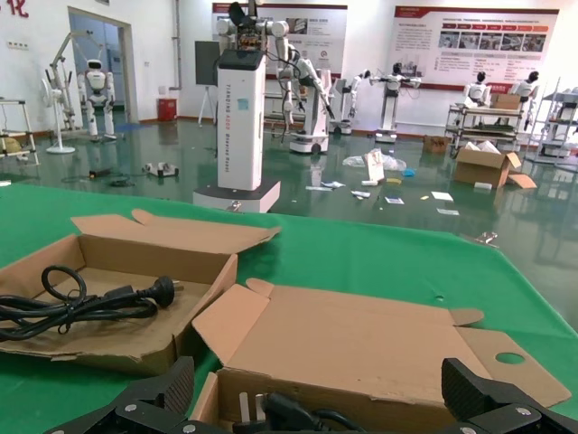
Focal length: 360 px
> Let me know whether the spot at pixel [37, 170] is farther from the camera than 2.2 m.
Yes.
> Pick the farther one: the spot at pixel [248, 111] or the spot at pixel [406, 357].
the spot at pixel [248, 111]
> Which of the spot at pixel [85, 251] and the spot at pixel [1, 137] is the camera farther from?
The more distant is the spot at pixel [1, 137].
> Which lies at a shorter distance from the camera: the spot at pixel [320, 89] or the spot at pixel [547, 304]?
That would be the spot at pixel [547, 304].
